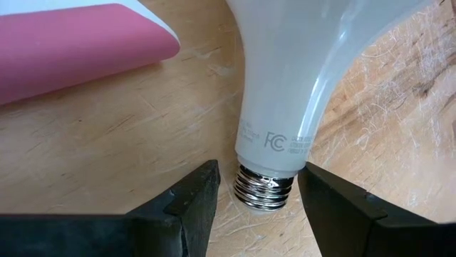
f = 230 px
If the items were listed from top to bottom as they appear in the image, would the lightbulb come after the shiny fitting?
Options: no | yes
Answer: no
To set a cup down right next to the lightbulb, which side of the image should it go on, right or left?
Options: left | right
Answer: right
